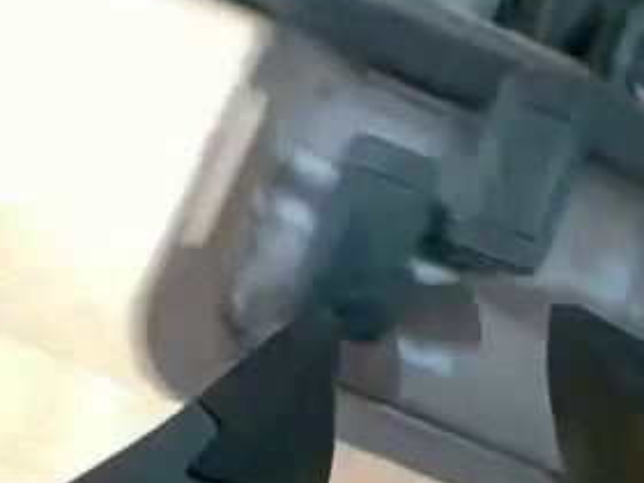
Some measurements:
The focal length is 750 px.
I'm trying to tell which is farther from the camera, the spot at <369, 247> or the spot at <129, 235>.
spot at <129, 235>
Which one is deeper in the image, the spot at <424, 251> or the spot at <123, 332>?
spot at <123, 332>
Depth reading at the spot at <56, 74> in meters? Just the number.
0.302
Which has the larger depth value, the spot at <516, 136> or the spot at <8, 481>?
spot at <8, 481>
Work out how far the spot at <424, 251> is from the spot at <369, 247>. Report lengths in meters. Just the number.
0.017
